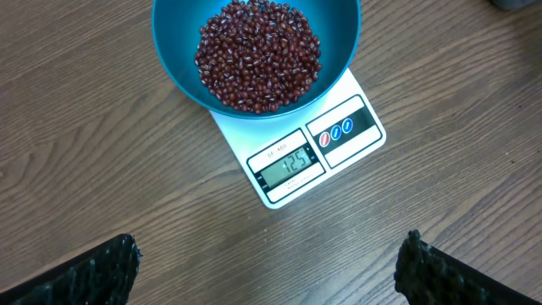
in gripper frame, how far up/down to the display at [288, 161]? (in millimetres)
down 65

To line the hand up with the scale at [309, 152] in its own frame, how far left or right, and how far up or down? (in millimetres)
right 40, then down 56

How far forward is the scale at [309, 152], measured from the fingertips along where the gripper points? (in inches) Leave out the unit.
7.6

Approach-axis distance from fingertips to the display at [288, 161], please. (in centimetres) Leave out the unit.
18.9

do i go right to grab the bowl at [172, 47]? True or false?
False.

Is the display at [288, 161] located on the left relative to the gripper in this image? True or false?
False.

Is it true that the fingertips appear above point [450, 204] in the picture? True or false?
False.

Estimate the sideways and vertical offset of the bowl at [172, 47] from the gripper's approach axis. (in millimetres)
left 86, then up 50

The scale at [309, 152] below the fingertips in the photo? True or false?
False.

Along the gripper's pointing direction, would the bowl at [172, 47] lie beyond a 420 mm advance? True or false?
False.

